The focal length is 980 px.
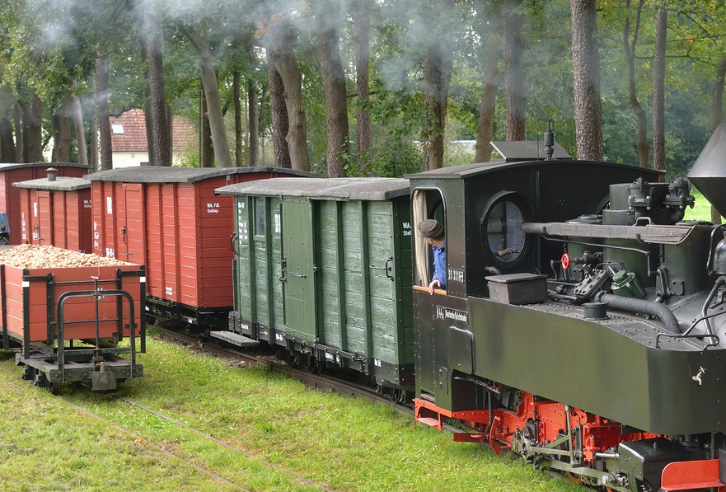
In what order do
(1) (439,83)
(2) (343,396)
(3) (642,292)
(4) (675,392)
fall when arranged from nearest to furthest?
1. (4) (675,392)
2. (3) (642,292)
3. (2) (343,396)
4. (1) (439,83)

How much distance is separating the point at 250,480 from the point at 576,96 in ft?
24.5

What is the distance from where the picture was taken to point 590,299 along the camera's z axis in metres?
7.44

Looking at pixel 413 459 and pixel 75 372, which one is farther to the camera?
pixel 75 372

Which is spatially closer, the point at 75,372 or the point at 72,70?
the point at 75,372

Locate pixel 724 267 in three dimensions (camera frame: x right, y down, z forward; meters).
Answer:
(2.45, 0.15, 6.50)

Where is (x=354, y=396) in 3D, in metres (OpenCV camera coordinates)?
(-0.09, 1.74, 11.48)

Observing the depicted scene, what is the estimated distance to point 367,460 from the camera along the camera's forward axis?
894 centimetres

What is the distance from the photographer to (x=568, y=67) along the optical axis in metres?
24.0

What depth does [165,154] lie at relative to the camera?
92.6 ft

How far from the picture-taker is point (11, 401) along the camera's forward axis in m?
11.5

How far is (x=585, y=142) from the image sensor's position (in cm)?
1354

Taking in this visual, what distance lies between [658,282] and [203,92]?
2821 centimetres

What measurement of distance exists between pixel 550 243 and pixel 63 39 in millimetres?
21118

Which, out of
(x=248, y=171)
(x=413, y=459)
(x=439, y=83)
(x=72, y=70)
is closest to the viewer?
(x=413, y=459)

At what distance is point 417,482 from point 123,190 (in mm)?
11084

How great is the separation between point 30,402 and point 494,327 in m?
5.92

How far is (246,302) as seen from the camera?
14.1 meters

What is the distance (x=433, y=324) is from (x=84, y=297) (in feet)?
15.6

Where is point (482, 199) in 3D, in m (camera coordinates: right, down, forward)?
(1.03, -0.40, 8.42)

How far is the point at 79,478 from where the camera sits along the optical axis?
844 cm

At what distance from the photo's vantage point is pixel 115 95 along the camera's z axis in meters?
37.1
